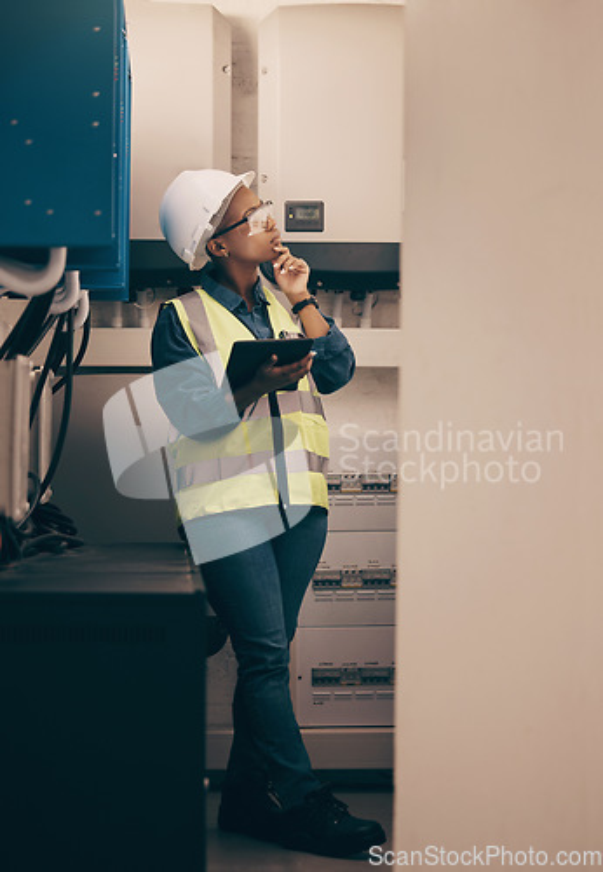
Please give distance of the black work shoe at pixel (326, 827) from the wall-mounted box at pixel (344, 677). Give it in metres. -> 0.72
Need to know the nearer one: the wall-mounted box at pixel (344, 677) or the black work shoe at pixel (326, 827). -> black work shoe
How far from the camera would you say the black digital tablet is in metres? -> 3.19
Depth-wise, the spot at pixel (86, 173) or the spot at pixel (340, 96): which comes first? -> spot at pixel (86, 173)
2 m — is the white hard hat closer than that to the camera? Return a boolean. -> false
